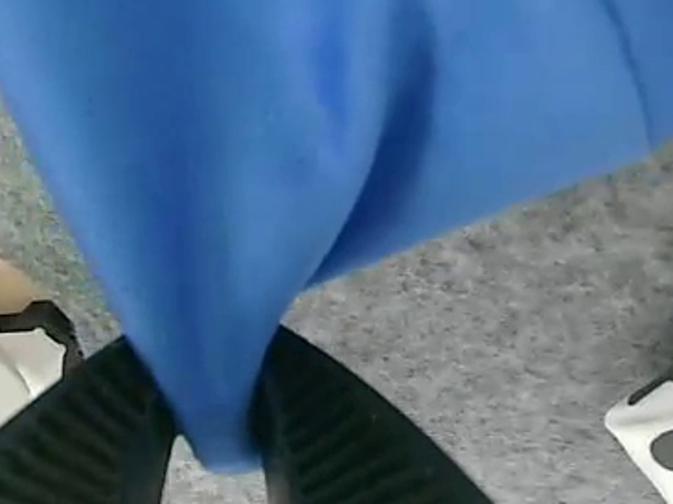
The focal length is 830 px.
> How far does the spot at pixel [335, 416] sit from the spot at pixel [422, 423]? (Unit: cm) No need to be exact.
12cm
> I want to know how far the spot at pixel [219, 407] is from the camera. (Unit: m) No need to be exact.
0.12m
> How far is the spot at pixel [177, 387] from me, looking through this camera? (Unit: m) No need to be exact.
0.12m
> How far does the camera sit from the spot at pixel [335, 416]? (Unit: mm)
110mm
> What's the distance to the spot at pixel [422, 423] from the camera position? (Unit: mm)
222mm
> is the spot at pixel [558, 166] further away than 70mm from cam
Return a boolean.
true
